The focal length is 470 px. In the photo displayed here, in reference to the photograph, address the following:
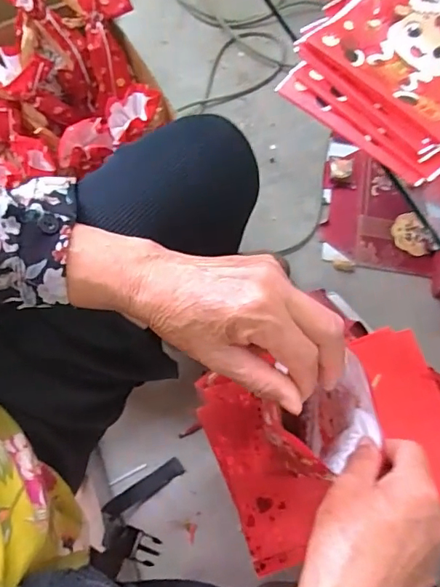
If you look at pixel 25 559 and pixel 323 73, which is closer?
pixel 25 559

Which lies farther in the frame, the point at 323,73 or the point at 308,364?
the point at 323,73

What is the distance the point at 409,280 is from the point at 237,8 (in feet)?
2.376

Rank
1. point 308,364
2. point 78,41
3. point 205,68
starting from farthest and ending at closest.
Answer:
point 205,68 > point 78,41 > point 308,364

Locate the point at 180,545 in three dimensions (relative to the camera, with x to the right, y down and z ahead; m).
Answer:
(-0.057, 0.368, 0.689)

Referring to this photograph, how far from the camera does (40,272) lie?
0.291 m

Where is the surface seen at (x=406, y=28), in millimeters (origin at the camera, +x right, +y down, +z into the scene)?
(156, -221, 393)

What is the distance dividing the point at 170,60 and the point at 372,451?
0.977m

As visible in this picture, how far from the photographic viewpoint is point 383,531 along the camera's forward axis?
10.53 inches

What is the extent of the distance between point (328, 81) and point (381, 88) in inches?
1.71

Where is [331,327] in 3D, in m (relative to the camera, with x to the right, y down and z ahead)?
(0.066, 0.020, 0.279)

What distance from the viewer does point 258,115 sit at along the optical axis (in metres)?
0.990

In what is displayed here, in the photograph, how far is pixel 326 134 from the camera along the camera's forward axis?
93.5 cm

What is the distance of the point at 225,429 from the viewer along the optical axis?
55.3 centimetres

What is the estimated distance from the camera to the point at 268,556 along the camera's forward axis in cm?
50.5

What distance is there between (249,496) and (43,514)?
0.882ft

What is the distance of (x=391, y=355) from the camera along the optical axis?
0.571 meters

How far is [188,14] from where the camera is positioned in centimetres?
109.3

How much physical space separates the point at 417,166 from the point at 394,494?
23.5 centimetres

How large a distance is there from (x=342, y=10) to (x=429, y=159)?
0.160 metres

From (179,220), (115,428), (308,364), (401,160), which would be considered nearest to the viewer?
(308,364)

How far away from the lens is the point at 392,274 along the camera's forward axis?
852 millimetres

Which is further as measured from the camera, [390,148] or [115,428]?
[115,428]
